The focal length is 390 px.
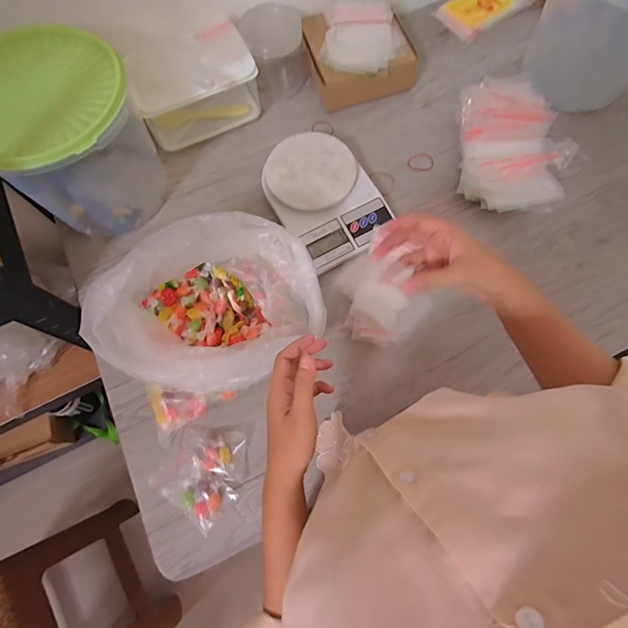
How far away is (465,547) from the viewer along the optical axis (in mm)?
196

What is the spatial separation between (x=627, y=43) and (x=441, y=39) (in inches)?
11.27

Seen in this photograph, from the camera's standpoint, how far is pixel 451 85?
26.00 inches

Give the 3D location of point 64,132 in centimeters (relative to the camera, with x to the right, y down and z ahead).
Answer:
(-27.7, -20.1, 43.2)

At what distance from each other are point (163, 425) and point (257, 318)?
0.574 feet

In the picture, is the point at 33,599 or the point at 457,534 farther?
the point at 33,599

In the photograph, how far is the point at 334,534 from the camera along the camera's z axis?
25.7 cm

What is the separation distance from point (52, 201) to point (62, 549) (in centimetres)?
76.3

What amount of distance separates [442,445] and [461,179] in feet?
1.522

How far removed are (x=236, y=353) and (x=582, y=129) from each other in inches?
24.17

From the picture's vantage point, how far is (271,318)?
0.504 meters

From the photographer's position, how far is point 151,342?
0.455 meters

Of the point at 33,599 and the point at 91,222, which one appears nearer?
the point at 91,222

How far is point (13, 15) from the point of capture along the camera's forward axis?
54.0cm

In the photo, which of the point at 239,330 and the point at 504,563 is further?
the point at 239,330

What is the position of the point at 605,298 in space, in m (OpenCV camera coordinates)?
(0.397, -0.021, 0.531)

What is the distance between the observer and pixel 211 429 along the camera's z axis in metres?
0.502

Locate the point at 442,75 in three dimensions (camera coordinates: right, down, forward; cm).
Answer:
(22.3, -41.4, 67.6)

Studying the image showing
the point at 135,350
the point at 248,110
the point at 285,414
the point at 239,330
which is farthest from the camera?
the point at 248,110

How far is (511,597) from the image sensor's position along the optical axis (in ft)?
0.575

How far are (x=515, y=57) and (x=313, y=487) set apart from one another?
75.7cm

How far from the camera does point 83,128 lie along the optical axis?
433mm

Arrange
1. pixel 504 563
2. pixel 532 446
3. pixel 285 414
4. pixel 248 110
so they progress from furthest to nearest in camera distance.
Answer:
pixel 248 110, pixel 285 414, pixel 532 446, pixel 504 563
